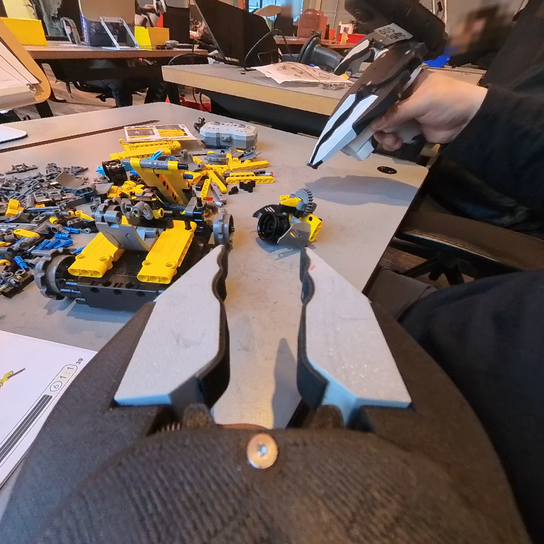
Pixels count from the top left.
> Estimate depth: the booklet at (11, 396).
Roughly 14.5 cm.
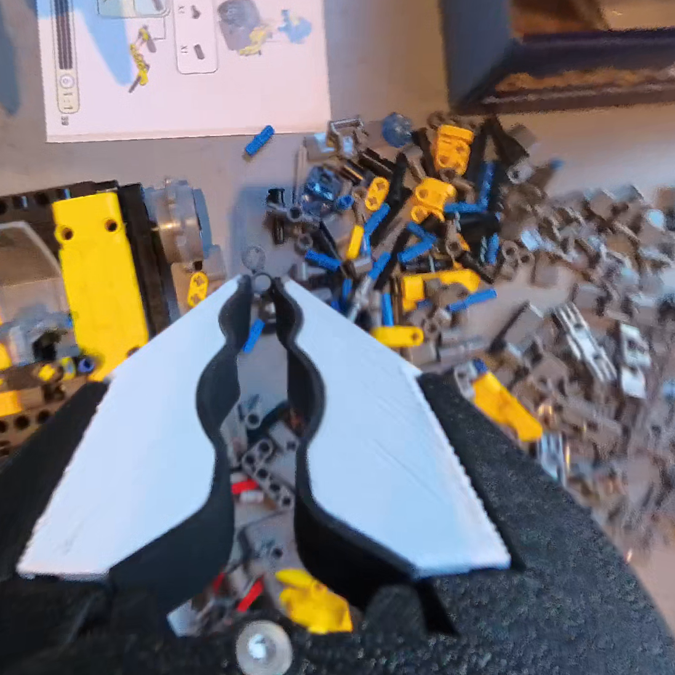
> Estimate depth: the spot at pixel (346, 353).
Roughly 10.5 cm.
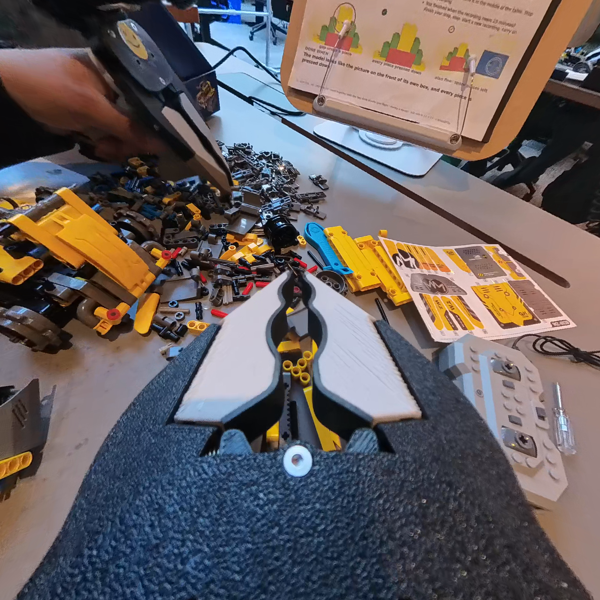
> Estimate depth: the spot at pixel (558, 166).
Roughly 213.0 cm.
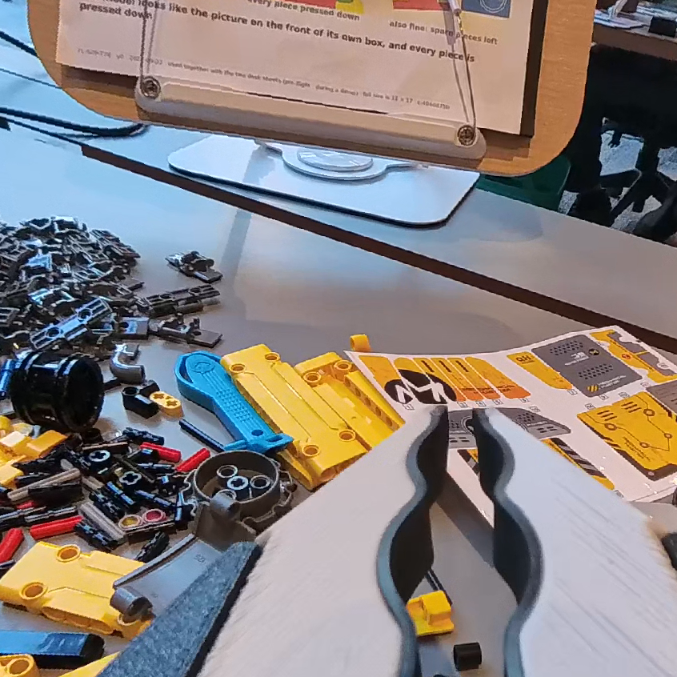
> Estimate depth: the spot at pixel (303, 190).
Roughly 54.6 cm.
